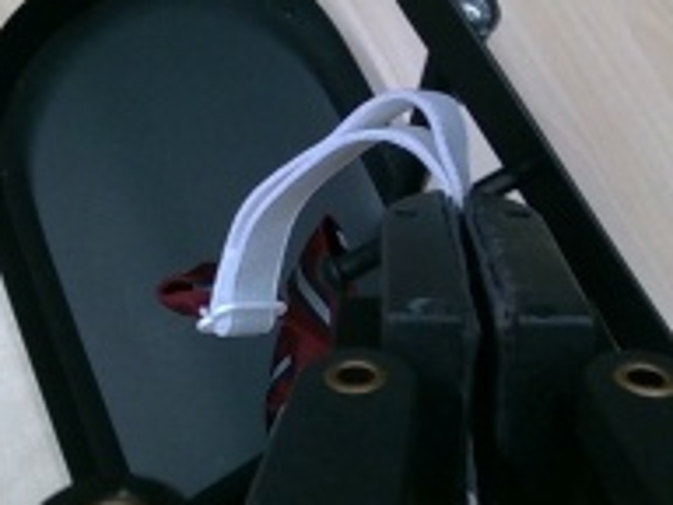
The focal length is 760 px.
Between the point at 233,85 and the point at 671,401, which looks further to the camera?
the point at 233,85

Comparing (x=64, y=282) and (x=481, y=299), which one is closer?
(x=481, y=299)

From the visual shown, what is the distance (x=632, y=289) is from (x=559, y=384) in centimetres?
3.2

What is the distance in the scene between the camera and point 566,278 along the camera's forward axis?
8.1 centimetres

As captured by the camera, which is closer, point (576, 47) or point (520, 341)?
point (520, 341)

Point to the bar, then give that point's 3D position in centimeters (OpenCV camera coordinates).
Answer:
(478, 92), at (2.4, -2.7, 12.5)

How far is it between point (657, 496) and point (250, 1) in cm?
31.9

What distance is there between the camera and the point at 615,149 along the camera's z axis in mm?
335

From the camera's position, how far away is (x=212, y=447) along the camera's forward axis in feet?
0.979

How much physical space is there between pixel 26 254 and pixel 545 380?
0.918 ft

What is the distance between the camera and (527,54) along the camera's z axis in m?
0.345

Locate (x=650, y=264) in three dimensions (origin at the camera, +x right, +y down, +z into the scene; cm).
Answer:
(13.6, 0.5, 32.4)

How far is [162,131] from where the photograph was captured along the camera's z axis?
32.7cm

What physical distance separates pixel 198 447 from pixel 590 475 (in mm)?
246

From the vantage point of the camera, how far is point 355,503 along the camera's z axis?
0.186 ft

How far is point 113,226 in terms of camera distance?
0.317m

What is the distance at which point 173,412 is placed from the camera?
301 mm

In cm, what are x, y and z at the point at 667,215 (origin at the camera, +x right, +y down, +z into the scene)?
(14.7, -1.6, 32.9)
